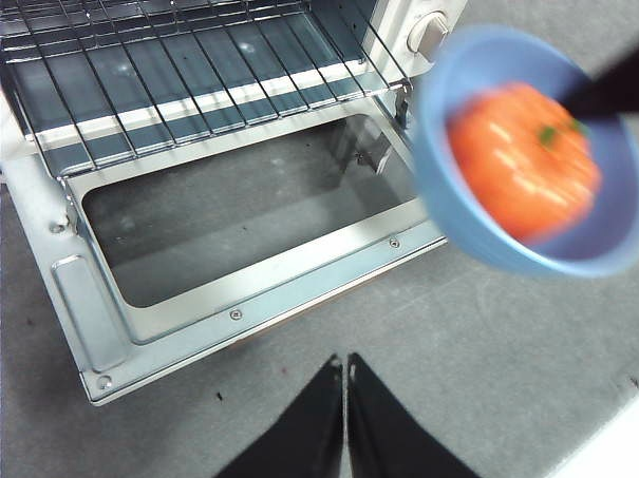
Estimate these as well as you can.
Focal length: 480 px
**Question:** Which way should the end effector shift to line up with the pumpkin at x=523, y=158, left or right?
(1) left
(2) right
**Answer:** 2

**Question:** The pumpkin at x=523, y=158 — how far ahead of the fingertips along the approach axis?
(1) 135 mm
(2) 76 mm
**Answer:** 1

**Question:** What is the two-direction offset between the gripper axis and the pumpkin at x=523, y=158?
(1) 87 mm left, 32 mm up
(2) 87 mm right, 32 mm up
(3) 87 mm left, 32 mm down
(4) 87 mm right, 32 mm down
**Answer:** 2

